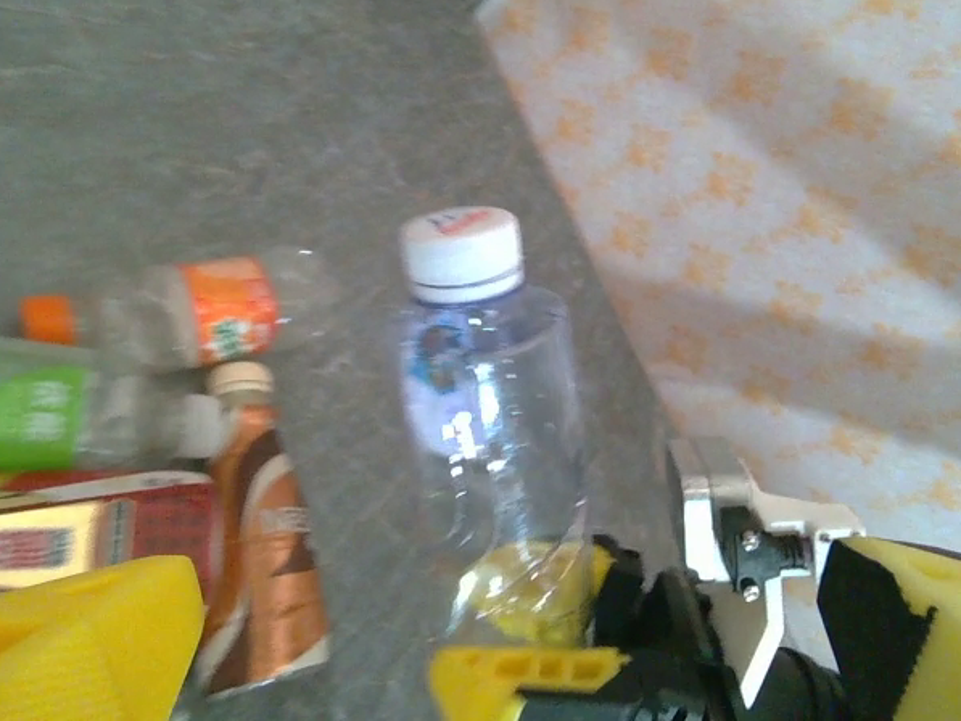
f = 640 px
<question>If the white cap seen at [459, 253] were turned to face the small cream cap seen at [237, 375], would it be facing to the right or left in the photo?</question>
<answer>left</answer>
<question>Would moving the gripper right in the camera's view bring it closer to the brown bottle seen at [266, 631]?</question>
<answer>no</answer>
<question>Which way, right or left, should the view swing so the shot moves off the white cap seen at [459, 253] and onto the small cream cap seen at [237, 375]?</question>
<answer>left</answer>
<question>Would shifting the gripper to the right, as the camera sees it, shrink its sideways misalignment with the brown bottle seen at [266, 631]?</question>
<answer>no</answer>
